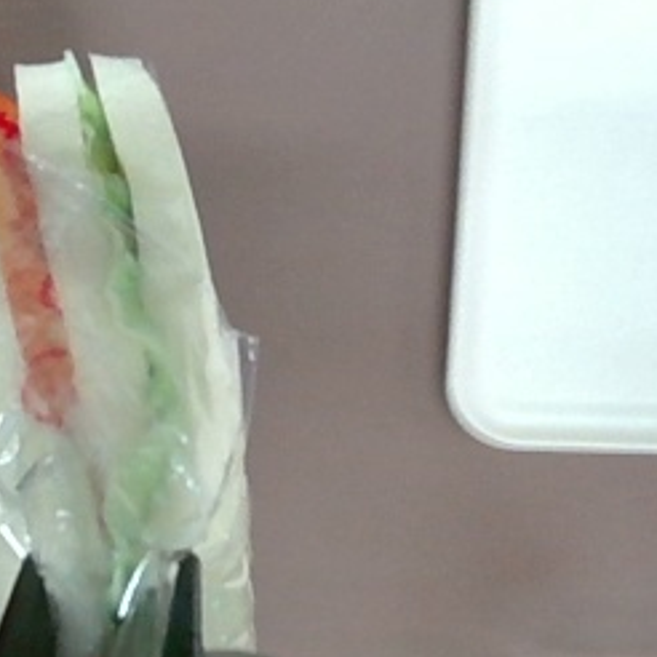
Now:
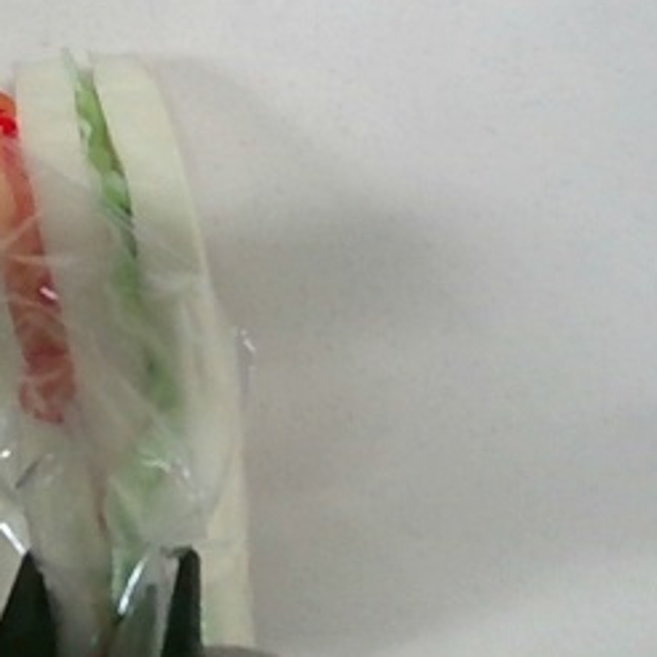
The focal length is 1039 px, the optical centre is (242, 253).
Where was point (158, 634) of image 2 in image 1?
on the gripper
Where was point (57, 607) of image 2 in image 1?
on the gripper
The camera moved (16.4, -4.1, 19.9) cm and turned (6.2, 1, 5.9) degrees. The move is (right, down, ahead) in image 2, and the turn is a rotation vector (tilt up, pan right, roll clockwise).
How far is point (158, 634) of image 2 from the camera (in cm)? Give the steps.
Match in image 1: it moves with the camera, so can't triangulate
Depth by eye ≈ 13.2 cm
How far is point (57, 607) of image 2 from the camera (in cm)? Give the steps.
Match in image 1: it moves with the camera, so can't triangulate
Depth by eye ≈ 14.1 cm
